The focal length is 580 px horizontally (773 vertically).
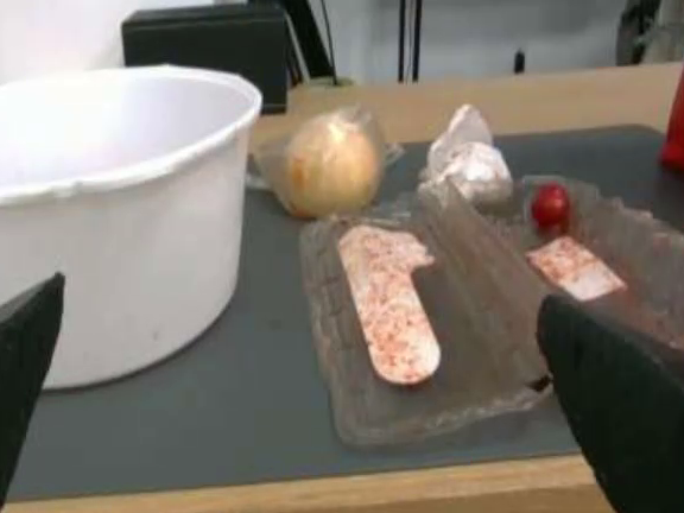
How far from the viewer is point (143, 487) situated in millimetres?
235

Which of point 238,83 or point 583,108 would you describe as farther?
point 583,108

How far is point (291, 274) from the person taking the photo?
38.7cm

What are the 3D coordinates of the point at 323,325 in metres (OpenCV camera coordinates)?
(-0.012, 0.030, 0.334)

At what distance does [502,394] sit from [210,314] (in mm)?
157

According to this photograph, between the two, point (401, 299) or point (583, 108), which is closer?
point (401, 299)

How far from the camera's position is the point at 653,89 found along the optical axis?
2.677 ft

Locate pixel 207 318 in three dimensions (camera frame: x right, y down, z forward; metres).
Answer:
(-0.077, 0.026, 0.322)

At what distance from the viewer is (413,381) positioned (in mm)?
290

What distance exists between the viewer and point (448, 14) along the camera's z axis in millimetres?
3242

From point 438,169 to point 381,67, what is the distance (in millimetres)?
2782

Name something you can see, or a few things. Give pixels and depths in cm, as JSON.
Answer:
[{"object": "bowl", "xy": [64, 209], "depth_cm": 23.6}]

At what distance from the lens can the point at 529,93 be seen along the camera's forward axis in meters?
0.799

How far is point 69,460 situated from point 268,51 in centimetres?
52.2

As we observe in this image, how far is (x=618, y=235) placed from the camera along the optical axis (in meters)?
0.374

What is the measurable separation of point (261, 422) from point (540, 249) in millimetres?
211

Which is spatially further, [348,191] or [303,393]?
[348,191]

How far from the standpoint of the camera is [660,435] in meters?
0.092
